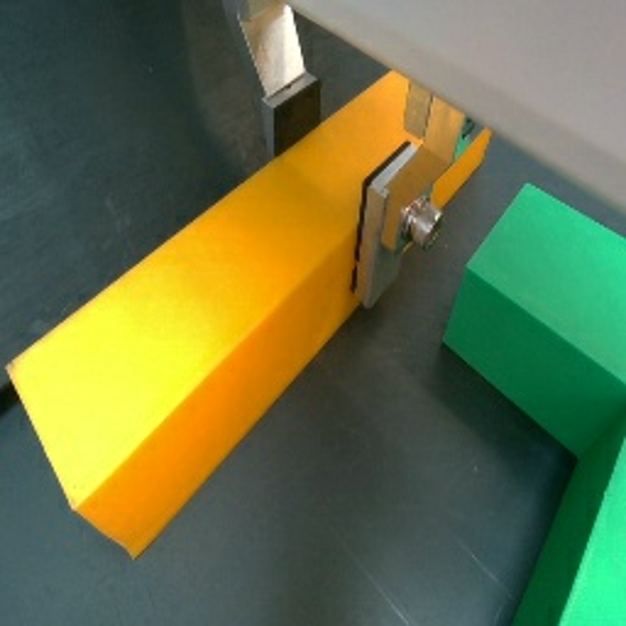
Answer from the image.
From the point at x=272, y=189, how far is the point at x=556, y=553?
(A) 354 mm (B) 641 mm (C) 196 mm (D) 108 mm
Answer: (D) 108 mm
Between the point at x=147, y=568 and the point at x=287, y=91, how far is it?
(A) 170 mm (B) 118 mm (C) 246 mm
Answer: (B) 118 mm
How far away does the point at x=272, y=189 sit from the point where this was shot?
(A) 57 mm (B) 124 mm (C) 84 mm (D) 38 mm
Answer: (B) 124 mm
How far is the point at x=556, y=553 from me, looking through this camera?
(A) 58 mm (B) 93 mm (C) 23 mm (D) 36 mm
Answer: (B) 93 mm
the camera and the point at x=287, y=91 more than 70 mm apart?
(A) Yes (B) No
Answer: (A) Yes
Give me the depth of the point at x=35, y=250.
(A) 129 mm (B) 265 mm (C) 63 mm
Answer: (A) 129 mm
